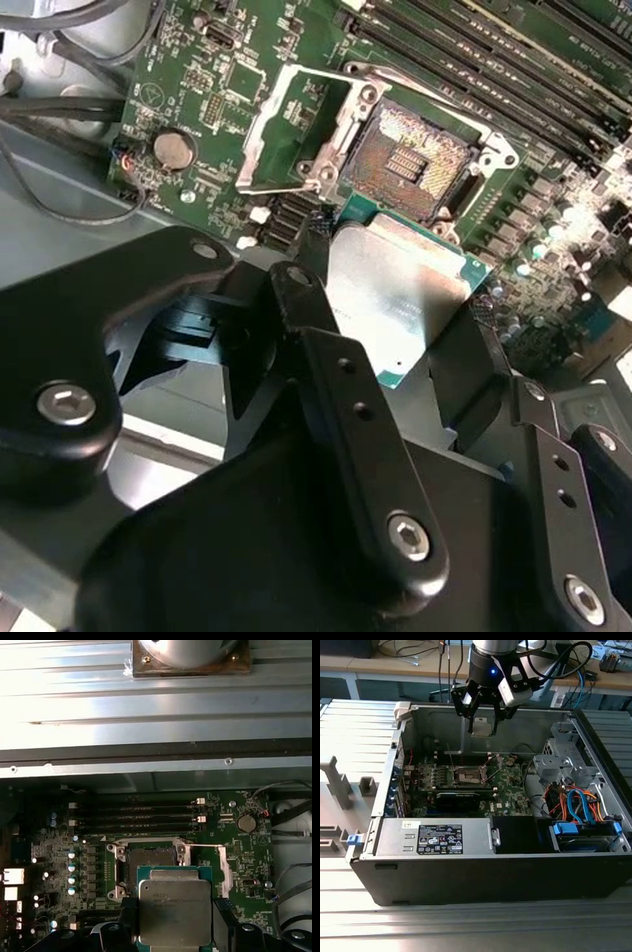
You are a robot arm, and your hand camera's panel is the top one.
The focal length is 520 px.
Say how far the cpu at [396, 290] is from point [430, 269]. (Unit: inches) approx. 0.4in
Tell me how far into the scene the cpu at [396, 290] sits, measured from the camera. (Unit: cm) approx. 14.5cm
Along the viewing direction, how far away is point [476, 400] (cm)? approx. 13.0cm
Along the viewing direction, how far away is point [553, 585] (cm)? approx. 6.6cm
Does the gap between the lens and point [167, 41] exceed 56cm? no
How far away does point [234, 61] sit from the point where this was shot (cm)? approx. 25.5cm
